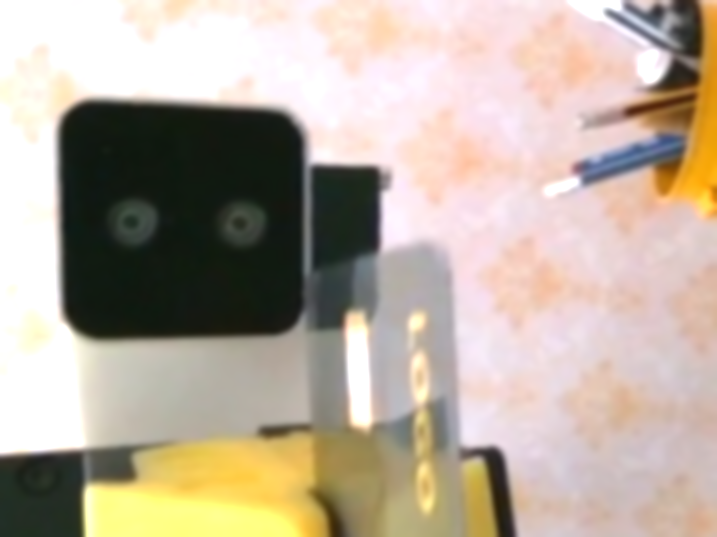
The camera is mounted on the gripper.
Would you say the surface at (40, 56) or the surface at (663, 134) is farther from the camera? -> The surface at (40, 56).
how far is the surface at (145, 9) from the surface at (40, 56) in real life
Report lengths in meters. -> 0.067 m.
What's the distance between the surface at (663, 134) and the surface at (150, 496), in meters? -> 0.430 m.
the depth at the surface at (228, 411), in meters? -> 0.188 m.
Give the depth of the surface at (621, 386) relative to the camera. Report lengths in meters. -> 0.663 m.
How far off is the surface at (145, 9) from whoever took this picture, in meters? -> 0.691 m.
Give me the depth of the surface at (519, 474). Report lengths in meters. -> 0.669 m.
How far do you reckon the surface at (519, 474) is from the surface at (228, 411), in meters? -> 0.507 m.
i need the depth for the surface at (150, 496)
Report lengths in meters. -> 0.130 m.
